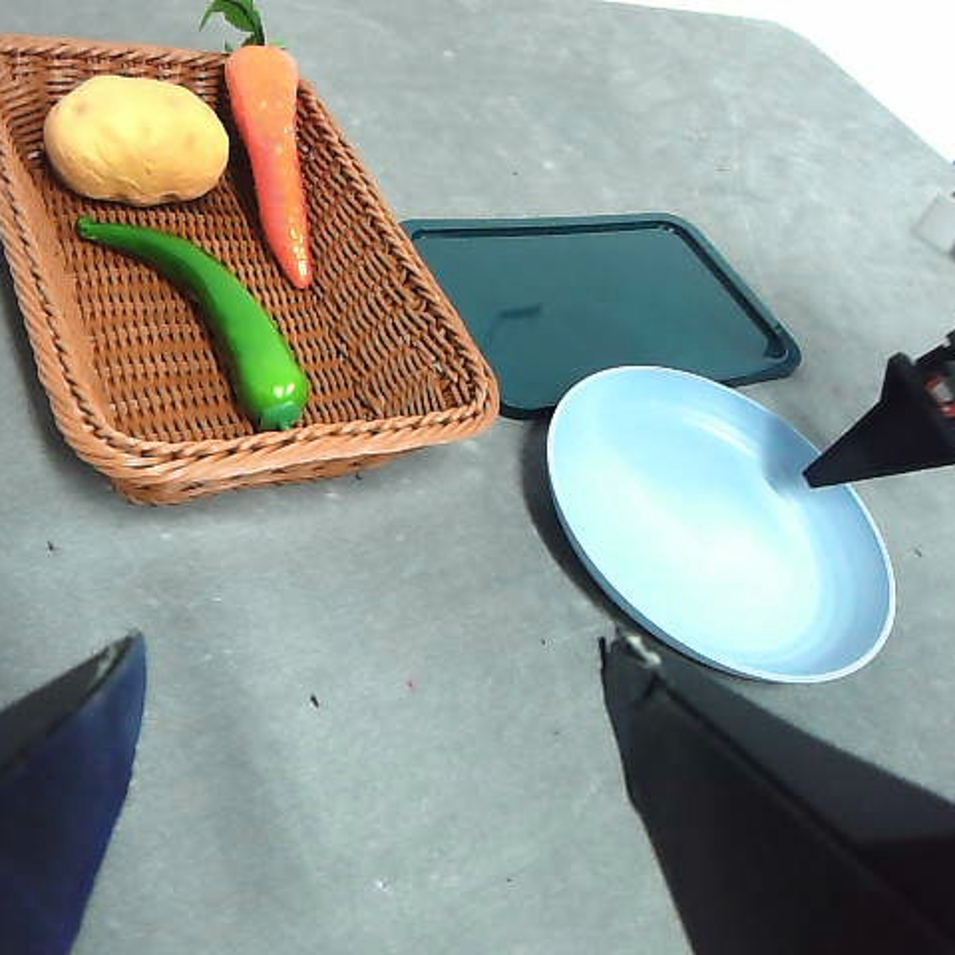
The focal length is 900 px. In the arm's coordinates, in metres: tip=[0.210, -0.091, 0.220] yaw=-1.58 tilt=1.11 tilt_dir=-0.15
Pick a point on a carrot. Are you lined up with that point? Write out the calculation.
Carrot: at (271, 138)
Where the gripper would land if it went straight down: below the picture
Offset right in the picture ≈ -0.021 m
Offset up in the picture ≈ 0.395 m
Picture right, in the arm's axes = (cos(yaw), sin(yaw)) = (cos(-1.58), sin(-1.58)) = (-0.009, -1.000)
Picture up, in the arm's axes = (-sin(yaw), cos(yaw)) = (1.000, -0.009)
Move = offset right · picture right + offset up · picture up = -0.021 · (-0.009, -1.000) + 0.395 · (1.000, -0.009) = (0.395, 0.017) m
Goal = tip + move = (0.210, -0.091) + (0.395, 0.017) = (0.605, -0.074) m
Length of the move = √(0.395² + 0.017²) = 0.395 m
Lined up (within 0.02 m)? 0.395 ≥ 0.02, so no
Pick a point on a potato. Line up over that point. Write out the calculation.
Potato: at (134, 138)
Where the gripper would land if it went straight down: below the picture
Offset right in the picture ≈ -0.087 m
Offset up in the picture ≈ 0.360 m
Picture right, in the arm's axes = (cos(yaw), sin(yaw)) = (cos(-1.58), sin(-1.58)) = (-0.009, -1.000)
Picture up, in the arm's axes = (-sin(yaw), cos(yaw)) = (1.000, -0.009)
Move = offset right · picture right + offset up · picture up = -0.087 · (-0.009, -1.000) + 0.360 · (1.000, -0.009) = (0.361, 0.084) m
Goal = tip + move = (0.210, -0.091) + (0.361, 0.084) = (0.571, -0.007) m
Length of the move = √(0.361² + 0.084²) = 0.371 m
Lined up before moving (within 0.02 m)? 0.371 ≥ 0.02, so no
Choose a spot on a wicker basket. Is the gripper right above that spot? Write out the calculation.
Wicker basket: at (402, 341)
Where the gripper would land if it went straight down: below the picture
Offset right in the picture ≈ 0.059 m
Offset up in the picture ≈ 0.282 m
Picture right, in the arm's axes = (cos(yaw), sin(yaw)) = (cos(-1.58), sin(-1.58)) = (-0.009, -1.000)
Picture up, in the arm's axes = (-sin(yaw), cos(yaw)) = (1.000, -0.009)
Move = offset right · picture right + offset up · picture up = 0.059 · (-0.009, -1.000) + 0.282 · (1.000, -0.009) = (0.281, -0.062) m
Goal = tip + move = (0.210, -0.091) + (0.281, -0.062) = (0.491, -0.153) m
Length of the move = √(0.281² + (-0.062)²) = 0.288 m
Lined up (within 0.02 m)? 0.288 ≥ 0.02, so no
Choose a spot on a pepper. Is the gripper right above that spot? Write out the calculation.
Pepper: at (217, 307)
Where the gripper would land if it went straight down: below the picture
Offset right in the picture ≈ -0.033 m
Offset up in the picture ≈ 0.277 m
Picture right, in the arm's axes = (cos(yaw), sin(yaw)) = (cos(-1.58), sin(-1.58)) = (-0.009, -1.000)
Picture up, in the arm's axes = (-sin(yaw), cos(yaw)) = (1.000, -0.009)
Move = offset right · picture right + offset up · picture up = -0.033 · (-0.009, -1.000) + 0.277 · (1.000, -0.009) = (0.277, 0.031) m
Goal = tip + move = (0.210, -0.091) + (0.277, 0.031) = (0.487, -0.060) m
Length of the move = √(0.277² + 0.031²) = 0.279 m
Lined up (within 0.02 m)? 0.279 ≥ 0.02, so no
